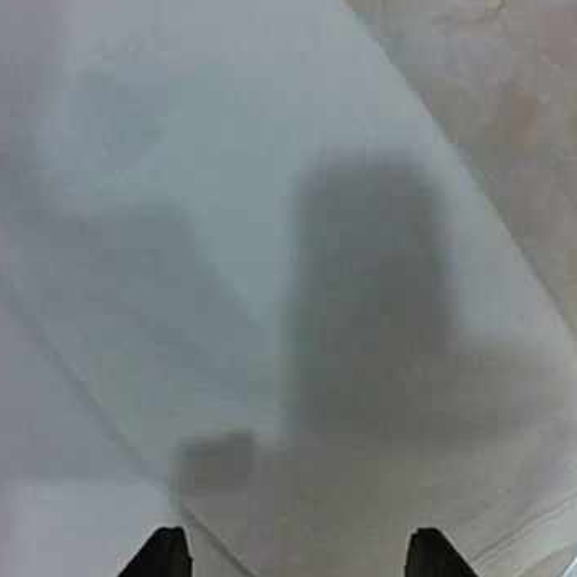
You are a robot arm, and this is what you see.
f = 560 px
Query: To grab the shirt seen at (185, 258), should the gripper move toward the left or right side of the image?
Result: left
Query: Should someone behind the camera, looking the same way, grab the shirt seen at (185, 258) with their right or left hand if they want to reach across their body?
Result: right
